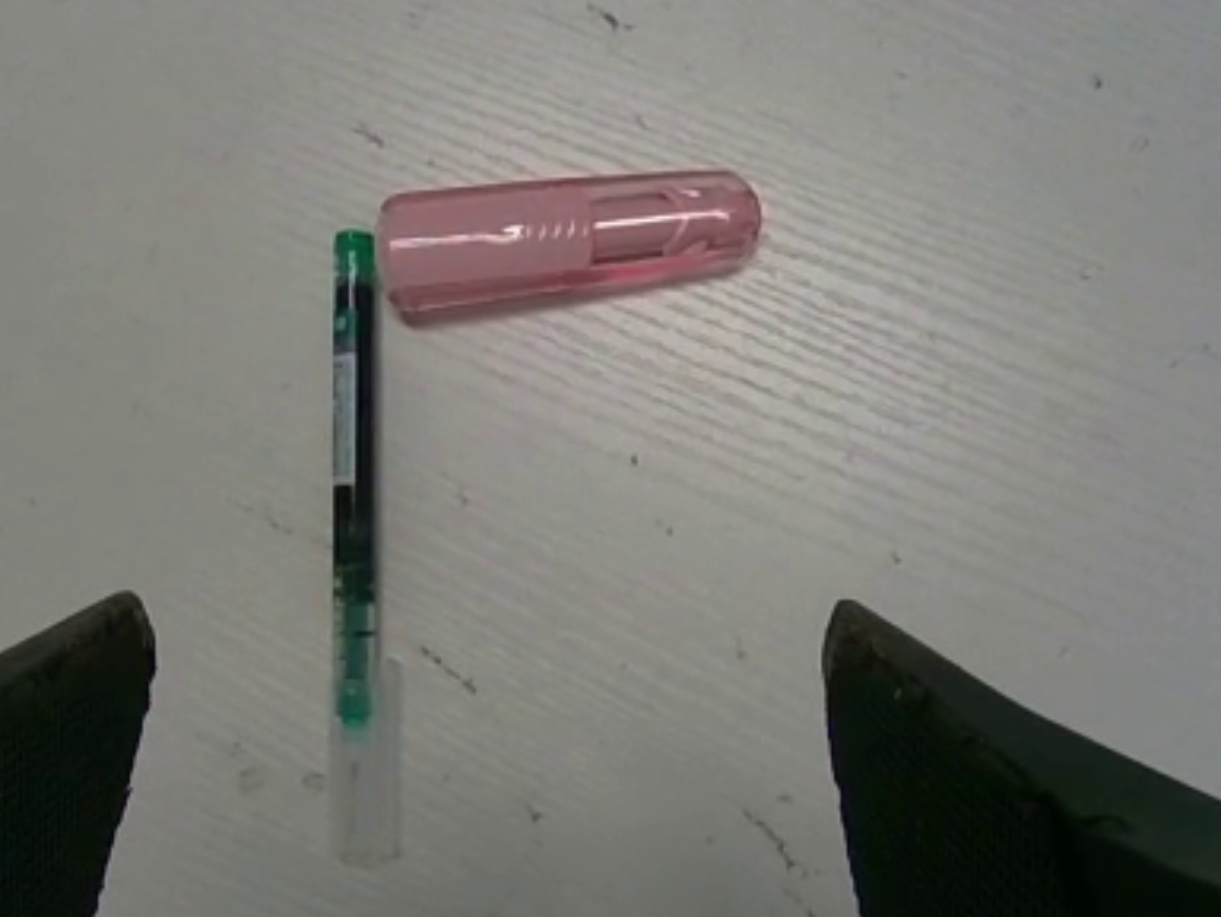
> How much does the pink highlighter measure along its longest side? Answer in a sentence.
Measured along its longest side, the pink highlighter is about 8.5 cm.
